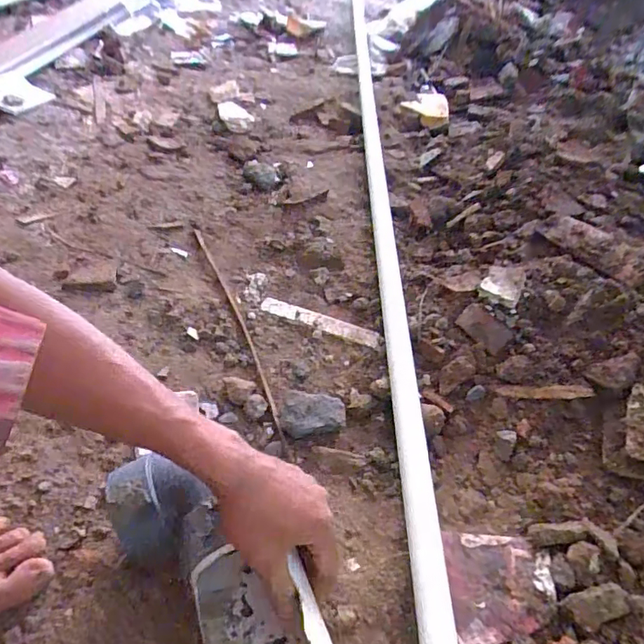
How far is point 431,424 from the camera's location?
0.613m

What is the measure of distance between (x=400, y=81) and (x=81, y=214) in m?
0.936

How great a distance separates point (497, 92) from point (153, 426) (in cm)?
128.5

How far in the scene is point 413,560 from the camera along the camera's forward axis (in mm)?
513

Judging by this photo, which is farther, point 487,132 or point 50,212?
point 487,132

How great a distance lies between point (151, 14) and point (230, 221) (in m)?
0.977

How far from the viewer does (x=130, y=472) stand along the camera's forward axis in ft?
1.525

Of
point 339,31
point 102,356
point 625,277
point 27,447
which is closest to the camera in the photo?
point 102,356

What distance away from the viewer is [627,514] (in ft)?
1.634

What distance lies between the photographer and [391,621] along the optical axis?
18.58 inches

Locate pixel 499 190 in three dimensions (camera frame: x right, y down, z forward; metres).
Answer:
(0.308, -0.229, 0.898)

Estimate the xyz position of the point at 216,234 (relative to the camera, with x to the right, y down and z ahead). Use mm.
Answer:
(-174, -144, 854)

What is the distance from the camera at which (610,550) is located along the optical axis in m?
0.489

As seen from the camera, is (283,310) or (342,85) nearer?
(283,310)

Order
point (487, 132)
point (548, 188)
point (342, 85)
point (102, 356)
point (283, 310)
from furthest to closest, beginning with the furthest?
point (342, 85) > point (487, 132) > point (548, 188) > point (283, 310) > point (102, 356)

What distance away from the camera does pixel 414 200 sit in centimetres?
94.2

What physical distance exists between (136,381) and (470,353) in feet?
1.435

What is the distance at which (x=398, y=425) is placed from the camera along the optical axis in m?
0.616

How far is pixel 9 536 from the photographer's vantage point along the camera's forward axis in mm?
483

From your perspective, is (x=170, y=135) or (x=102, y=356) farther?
(x=170, y=135)

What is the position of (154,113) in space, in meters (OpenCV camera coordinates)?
(-0.380, -0.475, 1.175)

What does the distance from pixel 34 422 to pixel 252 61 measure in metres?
1.162

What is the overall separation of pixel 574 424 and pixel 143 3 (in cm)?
156.1
